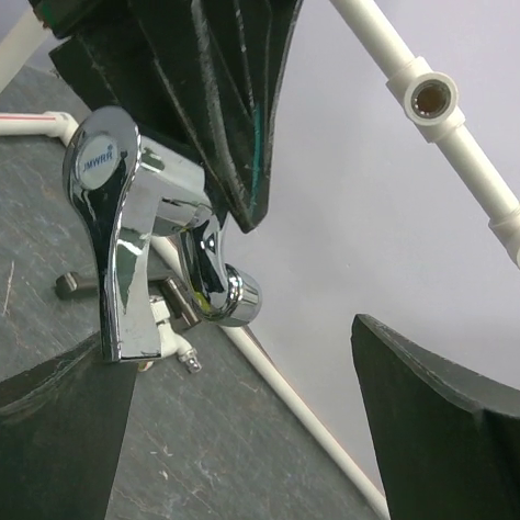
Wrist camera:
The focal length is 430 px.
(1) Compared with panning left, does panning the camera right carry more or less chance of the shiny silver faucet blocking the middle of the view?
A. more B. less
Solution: B
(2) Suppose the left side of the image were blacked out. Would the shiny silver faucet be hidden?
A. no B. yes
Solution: B
